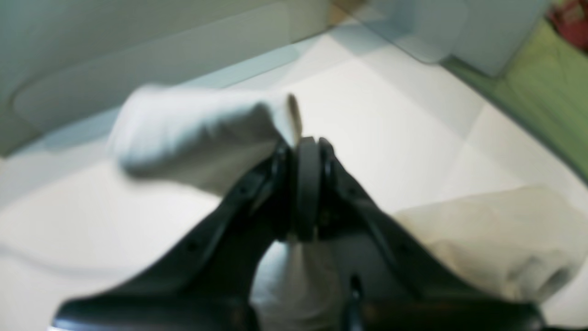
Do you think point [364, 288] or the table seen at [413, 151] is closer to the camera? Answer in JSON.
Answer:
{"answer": "point [364, 288]"}
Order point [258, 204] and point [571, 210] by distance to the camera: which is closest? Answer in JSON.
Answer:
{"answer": "point [258, 204]"}
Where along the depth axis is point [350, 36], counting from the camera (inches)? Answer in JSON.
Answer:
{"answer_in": 22.4}
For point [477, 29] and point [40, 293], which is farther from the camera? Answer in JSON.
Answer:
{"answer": "point [477, 29]"}
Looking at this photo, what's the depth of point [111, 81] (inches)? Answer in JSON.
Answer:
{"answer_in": 18.5}
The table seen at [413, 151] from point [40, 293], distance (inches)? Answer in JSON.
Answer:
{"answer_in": 23.1}
